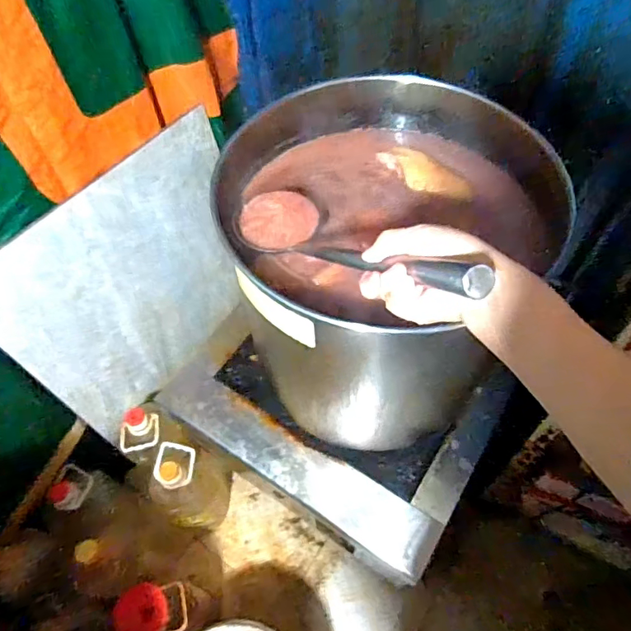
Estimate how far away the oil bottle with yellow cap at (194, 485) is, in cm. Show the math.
Endpoints: (150, 477), (230, 498)
True span ~ 20.4 cm
Span in the image = sqrt((230 - 150)**2 + (498 - 477)**2) = 83 px
Focal length ~ 500 px
Depth = focal length * true span / span in the image = 500 * 20.4 / 83 = 122.9 cm
